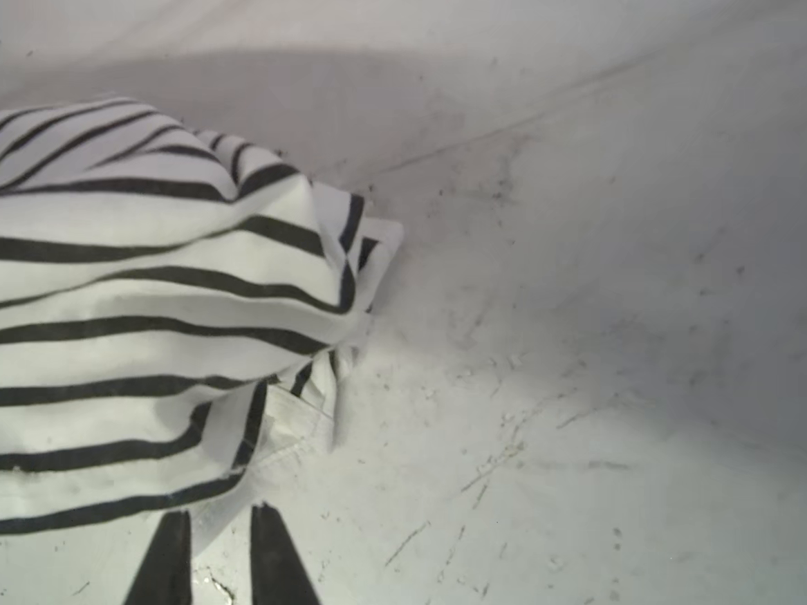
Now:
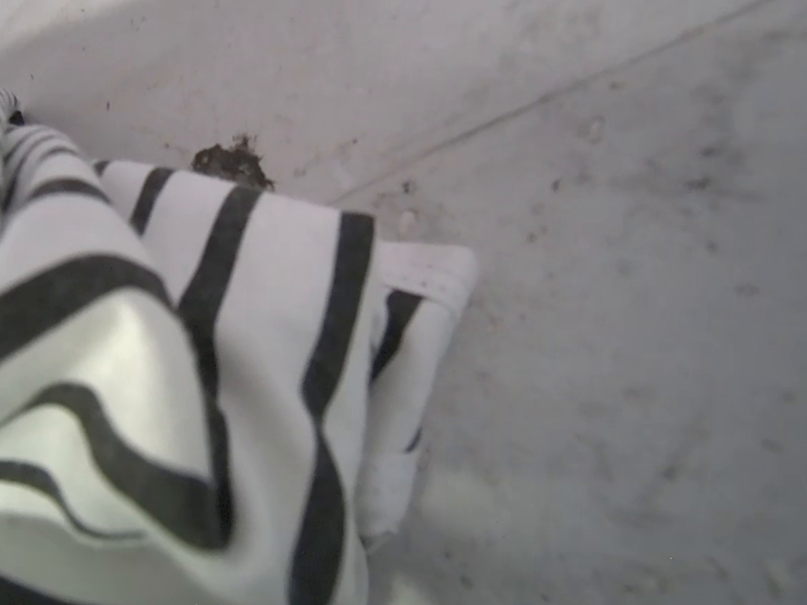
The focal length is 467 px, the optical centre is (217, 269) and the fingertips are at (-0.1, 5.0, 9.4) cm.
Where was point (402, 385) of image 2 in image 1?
[366, 280]
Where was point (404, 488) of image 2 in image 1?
[362, 336]
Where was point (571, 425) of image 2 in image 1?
[439, 304]
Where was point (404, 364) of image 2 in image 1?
[368, 270]
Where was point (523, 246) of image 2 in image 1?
[424, 220]
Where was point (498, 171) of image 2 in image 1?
[416, 183]
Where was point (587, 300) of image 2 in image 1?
[450, 246]
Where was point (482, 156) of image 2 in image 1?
[408, 175]
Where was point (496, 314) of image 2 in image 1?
[409, 253]
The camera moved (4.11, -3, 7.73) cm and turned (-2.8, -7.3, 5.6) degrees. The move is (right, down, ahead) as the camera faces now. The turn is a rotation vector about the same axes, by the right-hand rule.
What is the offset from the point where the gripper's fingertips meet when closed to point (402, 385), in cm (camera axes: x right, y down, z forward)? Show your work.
In image 1: (366, 280)
Lens distortion: small
With the camera's turn undone = (366, 280) rotated by (2.8, 7.3, -5.6) degrees = (434, 239)
Disparity in y = 239 - 385 = -146 px
Pixels from centre = 239 - 269 = -30 px
Depth = (focal length * move down - pixels from centre * move ahead) / disparity = (467 * (-3) - (-30) * 7.73) / (-146) = (-1401 - (-231.9)) / (-146) = -1169.1 / (-146) = 8.0 cm
Right of the camera = (x - centre x) * depth / focal length = (402 - 217) * 8.0 / 467 = 3.2 cm
Down from the camera = (y - centre y) * depth / focal length = (385 - 269) * 8.0 / 467 = 2.0 cm
From the fingertips = (right, down, depth) - fingertips = (3.2, 2.0, 8.0) - (-0.1, 5.0, 9.4) = (3.3, -3.0, -1.4) cm
Between the fingers? no
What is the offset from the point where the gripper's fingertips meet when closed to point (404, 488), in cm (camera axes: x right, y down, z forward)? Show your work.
In image 1: (362, 336)
Lens distortion: small
With the camera's turn undone = (362, 336) rotated by (2.8, 7.3, -5.6) degrees = (434, 298)
Disparity in y = 298 - 488 = -190 px
Pixels from centre = 298 - 269 = 29 px
Depth = (focal length * move down - pixels from centre * move ahead) / disparity = (467 * (-3) - 29 * 7.73) / (-190) = (-1401 - 224.17) / (-190) = -1625.17 / (-190) = 8.6 cm
Right of the camera ~ 3.4 cm
Down from the camera ~ 3.8 cm
From the fingertips = (right, down, depth) - fingertips = (3.4, 3.8, 8.6) - (-0.1, 5.0, 9.4) = (3.5, -1.2, -0.8) cm
Between the fingers? maybe
